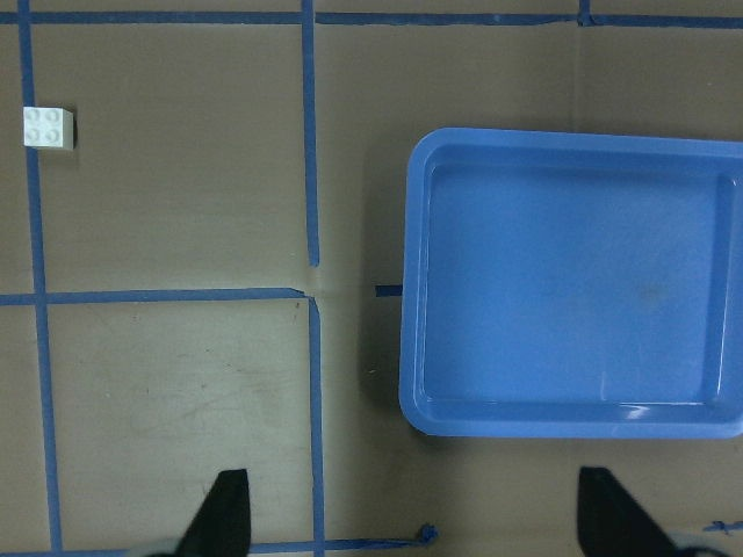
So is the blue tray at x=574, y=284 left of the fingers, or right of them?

right

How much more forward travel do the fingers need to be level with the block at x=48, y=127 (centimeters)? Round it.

~28 centimeters

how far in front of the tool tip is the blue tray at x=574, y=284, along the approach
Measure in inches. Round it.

~12 inches

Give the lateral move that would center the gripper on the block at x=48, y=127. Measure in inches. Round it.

11 inches left

